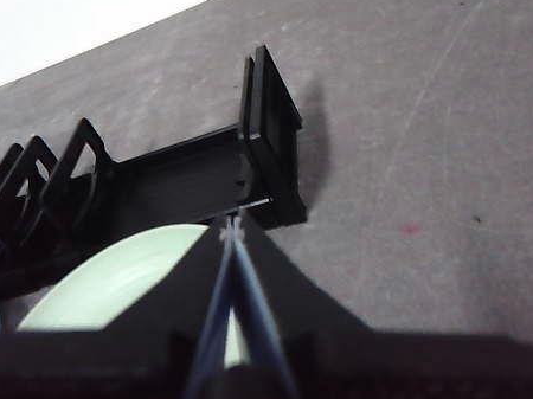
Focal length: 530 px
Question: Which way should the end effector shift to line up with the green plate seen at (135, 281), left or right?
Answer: left

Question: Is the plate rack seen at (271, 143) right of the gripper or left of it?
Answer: right

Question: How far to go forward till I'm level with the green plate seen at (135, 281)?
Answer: approximately 6.7 inches

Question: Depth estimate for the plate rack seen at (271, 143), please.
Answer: approximately 13.7 inches

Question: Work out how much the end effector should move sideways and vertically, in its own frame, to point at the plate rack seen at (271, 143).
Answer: right by 1.0 inches, down by 2.6 inches

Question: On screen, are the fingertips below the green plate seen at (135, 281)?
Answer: no

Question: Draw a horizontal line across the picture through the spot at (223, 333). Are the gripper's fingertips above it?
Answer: yes

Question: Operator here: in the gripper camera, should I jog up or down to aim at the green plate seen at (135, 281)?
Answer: down

